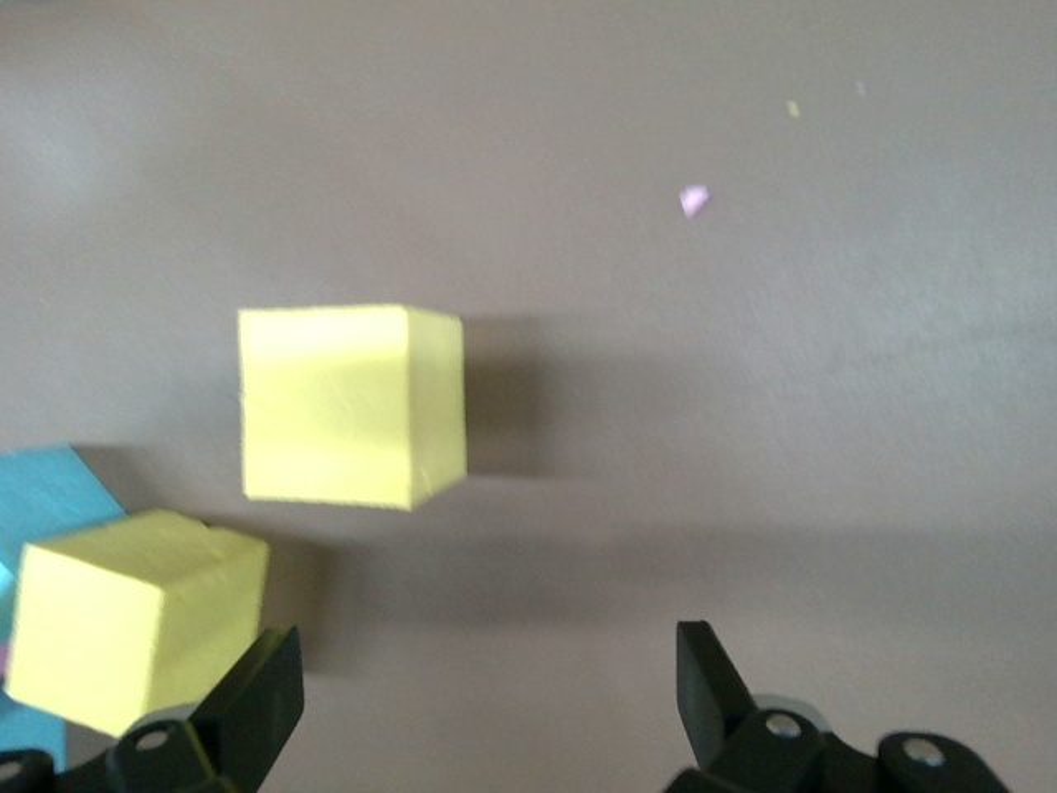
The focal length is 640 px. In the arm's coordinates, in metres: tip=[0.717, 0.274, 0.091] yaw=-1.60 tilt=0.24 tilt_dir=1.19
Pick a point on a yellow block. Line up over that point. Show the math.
Yellow block: pixel (354, 417)
Spot straight below the gripper: (555, 539)
Error right in the image ≈ -0.058 m
Error up in the image ≈ 0.053 m
Image right, in the arm's axes = (cos(yaw), sin(yaw)) = (cos(-1.60), sin(-1.60)) = (-0.029, -1.000)
Image up, in the arm's axes = (-sin(yaw), cos(yaw)) = (1.000, -0.029)
Move = error right × image right + error up × image up = -0.058 × (-0.029, -1.000) + 0.053 × (1.000, -0.029) = (0.055, 0.056) m
New position = tip + move = (0.717, 0.274) + (0.055, 0.056) = (0.772, 0.330) m
Distance to move = √(0.055² + 0.056²) = 0.078 m
Lined up before the move (within 0.02 m)? 0.078 ≥ 0.02, so no
